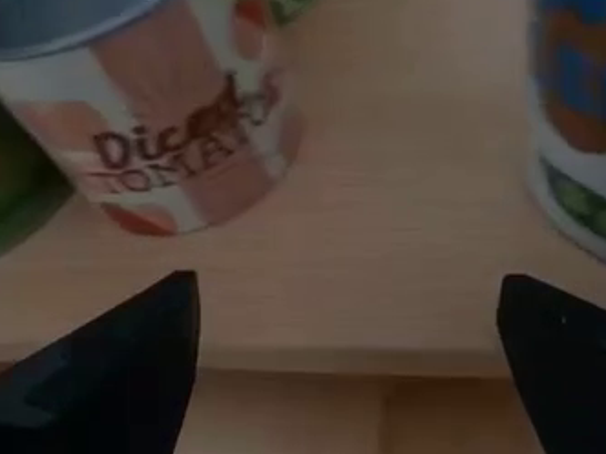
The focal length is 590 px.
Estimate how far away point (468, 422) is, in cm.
14.7
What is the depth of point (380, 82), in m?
0.16
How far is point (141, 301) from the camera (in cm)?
9.1
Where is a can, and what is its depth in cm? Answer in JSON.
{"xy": [112, 31], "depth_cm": 10.1}
